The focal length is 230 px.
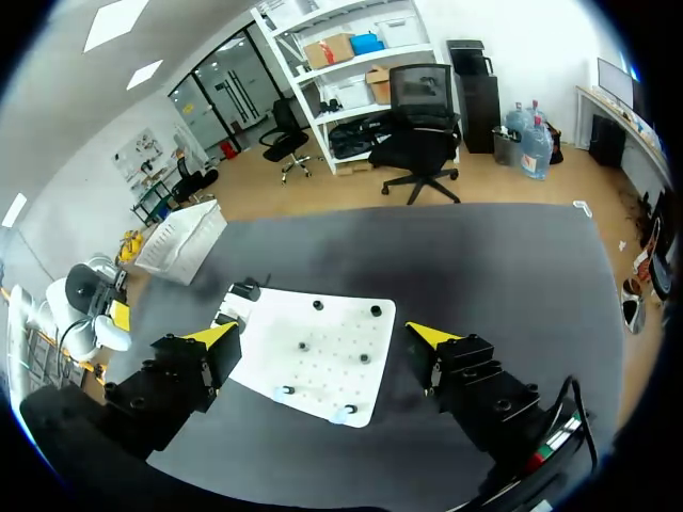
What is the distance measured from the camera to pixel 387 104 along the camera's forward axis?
53.63 inches

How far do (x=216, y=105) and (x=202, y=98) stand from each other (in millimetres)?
379

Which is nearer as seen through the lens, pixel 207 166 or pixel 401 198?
pixel 401 198

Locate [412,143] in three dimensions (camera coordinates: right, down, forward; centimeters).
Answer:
(51.6, -64.9, 122.4)

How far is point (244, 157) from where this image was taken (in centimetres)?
386.6

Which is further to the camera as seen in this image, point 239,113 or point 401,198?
point 239,113

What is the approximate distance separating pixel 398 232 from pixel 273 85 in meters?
3.97

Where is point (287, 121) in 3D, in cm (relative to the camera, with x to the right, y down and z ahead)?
(-42.5, -131.5, 204.5)

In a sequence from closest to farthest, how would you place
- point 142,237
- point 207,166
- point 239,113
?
point 142,237 < point 239,113 < point 207,166

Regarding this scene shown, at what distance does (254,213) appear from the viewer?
2.17 metres

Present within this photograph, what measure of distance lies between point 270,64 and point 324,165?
7.746ft

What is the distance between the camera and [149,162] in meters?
3.17

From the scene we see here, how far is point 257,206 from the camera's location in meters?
2.26

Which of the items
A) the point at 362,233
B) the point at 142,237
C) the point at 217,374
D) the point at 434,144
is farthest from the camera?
the point at 142,237

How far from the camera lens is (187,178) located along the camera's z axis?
8.942 ft

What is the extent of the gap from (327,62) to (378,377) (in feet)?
5.81

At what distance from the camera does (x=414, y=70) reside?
3.436ft

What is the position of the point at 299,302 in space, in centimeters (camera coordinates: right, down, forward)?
(-4.3, 7.9, 32.0)

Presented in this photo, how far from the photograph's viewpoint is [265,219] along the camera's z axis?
1.744 ft

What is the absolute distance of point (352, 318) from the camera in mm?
273

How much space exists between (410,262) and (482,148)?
1948 millimetres

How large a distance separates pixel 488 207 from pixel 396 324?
9.81 inches
